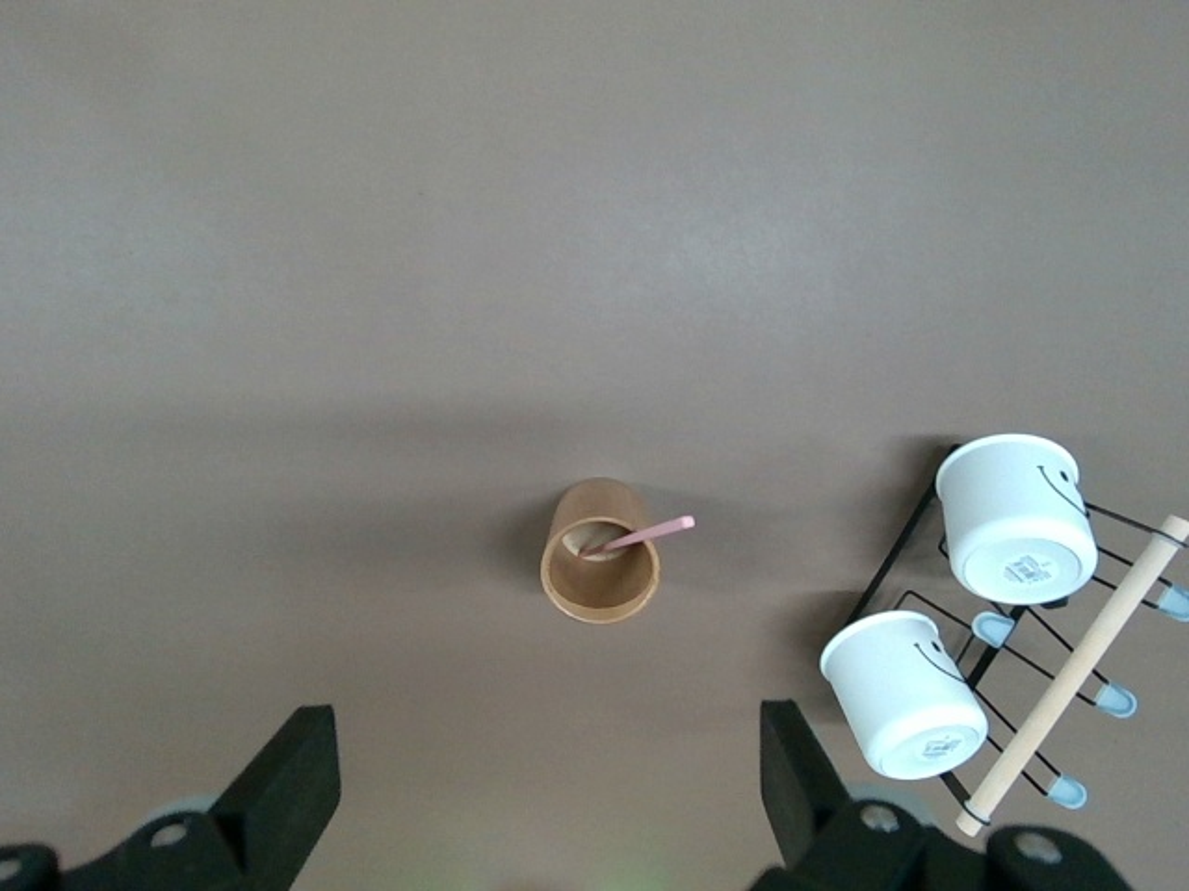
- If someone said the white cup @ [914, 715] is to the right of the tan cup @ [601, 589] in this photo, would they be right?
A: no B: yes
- B
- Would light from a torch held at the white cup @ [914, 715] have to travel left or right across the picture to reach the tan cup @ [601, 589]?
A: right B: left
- B
